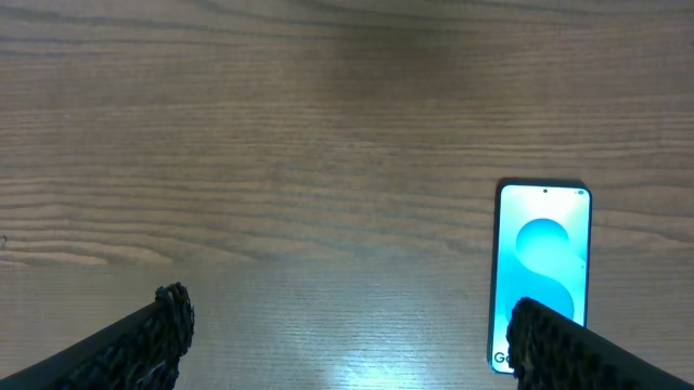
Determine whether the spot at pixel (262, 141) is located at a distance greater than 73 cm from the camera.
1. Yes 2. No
2
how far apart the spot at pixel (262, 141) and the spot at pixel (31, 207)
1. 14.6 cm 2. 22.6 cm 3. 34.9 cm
2
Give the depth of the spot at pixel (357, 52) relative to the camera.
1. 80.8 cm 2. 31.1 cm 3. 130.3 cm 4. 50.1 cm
2
